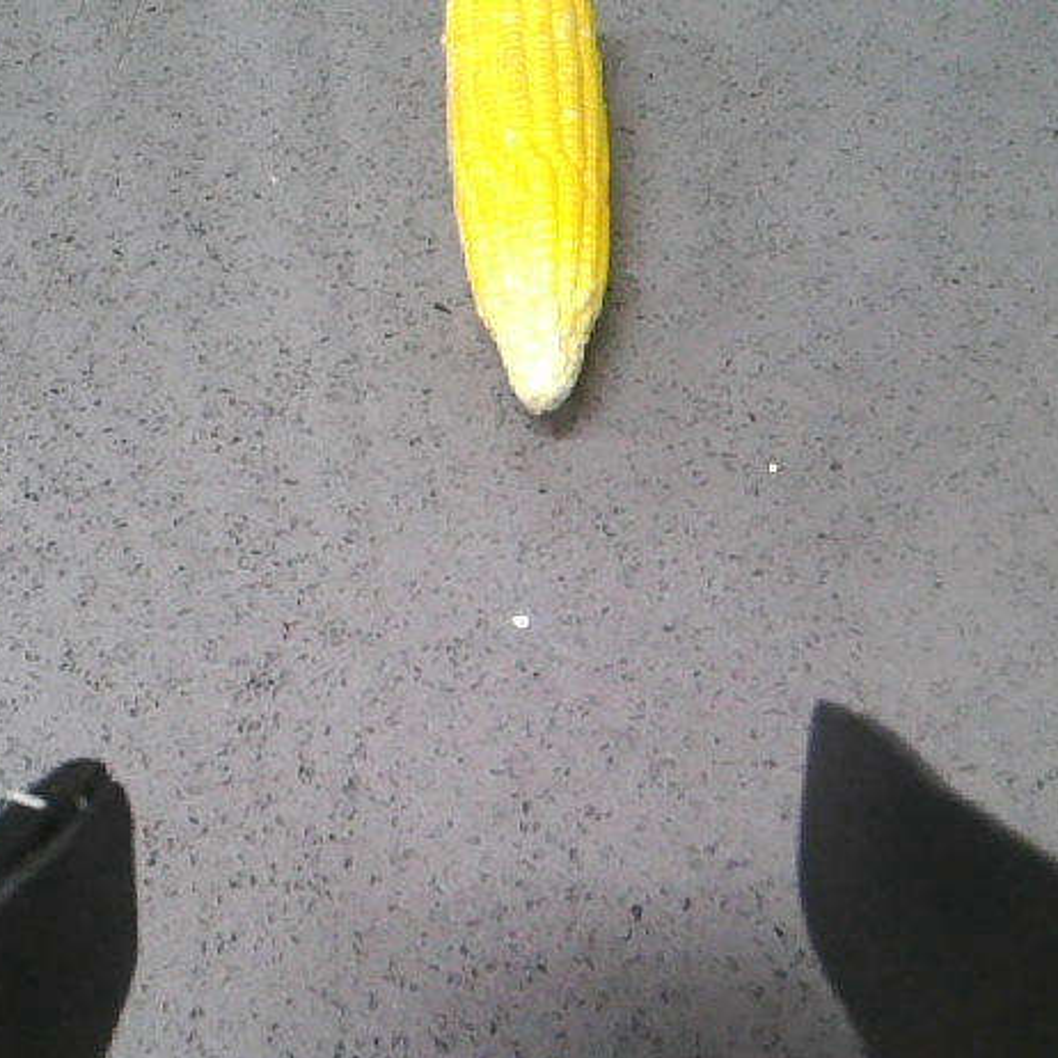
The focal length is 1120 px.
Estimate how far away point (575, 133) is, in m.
0.333
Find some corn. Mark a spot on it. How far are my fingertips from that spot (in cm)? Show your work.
Where the fingertips would meet: at (482, 832), depth ~ 11.7 cm
Corn: at (523, 62), depth ~ 34.5 cm
Ahead = object depth - fingertip depth = 34.5 - 11.7 = 22.8 cm
Right of the fingertips ~ 1.8 cm
Down from the fingertips ~ -17.2 cm
Distance = sqrt(ahead**2 + right**2 + down**2) = sqrt(22.8**2 + 1.8**2 + (-17.2)**2) = 28.6 cm
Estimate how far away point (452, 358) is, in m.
0.340
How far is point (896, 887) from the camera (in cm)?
9.6
